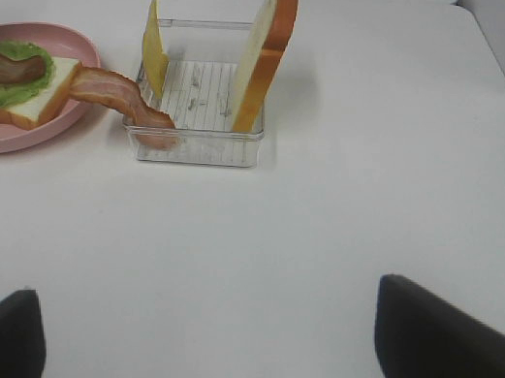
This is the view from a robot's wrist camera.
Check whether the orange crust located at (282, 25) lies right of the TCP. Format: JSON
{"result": true}
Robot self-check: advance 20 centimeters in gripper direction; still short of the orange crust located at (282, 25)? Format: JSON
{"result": true}
